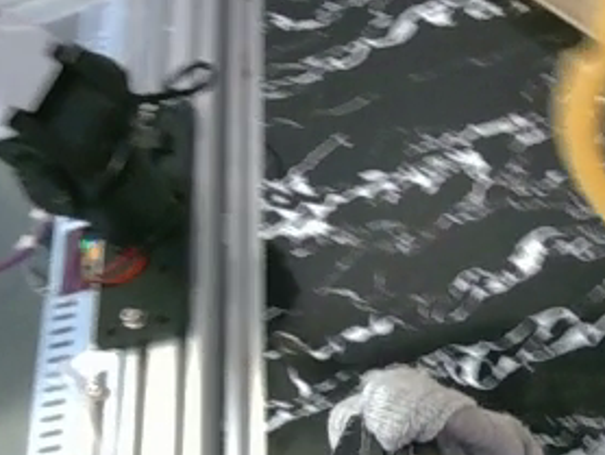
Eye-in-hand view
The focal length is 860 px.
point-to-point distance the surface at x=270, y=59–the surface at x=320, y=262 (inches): 7.7
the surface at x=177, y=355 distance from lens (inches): 22.3
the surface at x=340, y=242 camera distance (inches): 22.2
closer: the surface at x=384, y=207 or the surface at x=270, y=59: surface at x=384, y=207
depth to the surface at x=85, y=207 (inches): 22.4
